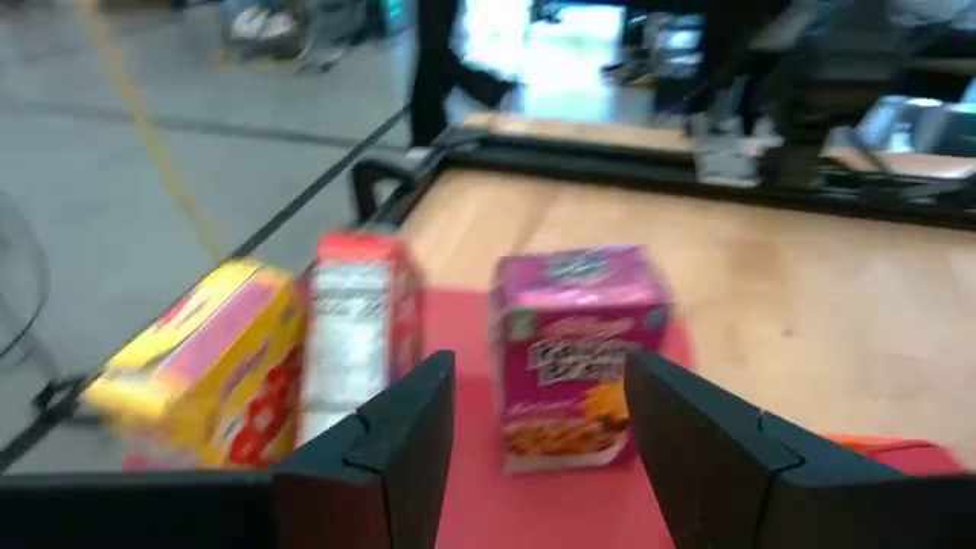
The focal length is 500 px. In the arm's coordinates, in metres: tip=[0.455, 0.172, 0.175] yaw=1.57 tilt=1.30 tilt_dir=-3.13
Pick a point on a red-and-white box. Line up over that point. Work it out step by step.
Red-and-white box: at (362, 354)
Going straight down, the gripper lands: below the image
Error right in the image ≈ -0.069 m
Error up in the image ≈ 0.078 m
Image right, in the arm's axes = (cos(yaw), sin(yaw)) = (cos(1.57), sin(1.57)) = (0.001, 1.000)
Image up, in the arm's axes = (-sin(yaw), cos(yaw)) = (-1.000, 0.001)
Move = error right * image right + error up * image up = -0.069 * (0.001, 1.000) + 0.078 * (-1.000, 0.001) = (-0.078, -0.069) m
Goal = tip + move = (0.455, 0.172) + (-0.078, -0.069) = (0.377, 0.103) m
Length of the move = sqrt((-0.078)^2 + (-0.069)^2) = 0.104 m
Lined up to begin with (within 0.02 m)? 0.104 >= 0.02, so no
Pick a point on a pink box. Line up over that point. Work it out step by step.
Pink box: at (580, 354)
Going straight down, the gripper lands: below the image
Error right in the image ≈ 0.026 m
Error up in the image ≈ 0.082 m
Image right, in the arm's axes = (cos(yaw), sin(yaw)) = (cos(1.57), sin(1.57)) = (0.001, 1.000)
Image up, in the arm's axes = (-sin(yaw), cos(yaw)) = (-1.000, 0.001)
Move = error right * image right + error up * image up = 0.026 * (0.001, 1.000) + 0.082 * (-1.000, 0.001) = (-0.082, 0.026) m
Goal = tip + move = (0.455, 0.172) + (-0.082, 0.026) = (0.373, 0.198) m
Length of the move = sqrt((-0.082)^2 + 0.026^2) = 0.086 m
Lined up to begin with (within 0.02 m)? 0.086 >= 0.02, so no
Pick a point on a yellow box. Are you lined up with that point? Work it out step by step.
Yellow box: at (206, 366)
Going straight down, the gripper lands: below the image
Error right in the image ≈ -0.116 m
Error up in the image ≈ 0.049 m
Image right, in the arm's axes = (cos(yaw), sin(yaw)) = (cos(1.57), sin(1.57)) = (0.001, 1.000)
Image up, in the arm's axes = (-sin(yaw), cos(yaw)) = (-1.000, 0.001)
Move = error right * image right + error up * image up = -0.116 * (0.001, 1.000) + 0.049 * (-1.000, 0.001) = (-0.049, -0.116) m
Goal = tip + move = (0.455, 0.172) + (-0.049, -0.116) = (0.406, 0.056) m
Length of the move = sqrt((-0.049)^2 + (-0.116)^2) = 0.126 m
Lined up (within 0.02 m)? 0.126 >= 0.02, so no
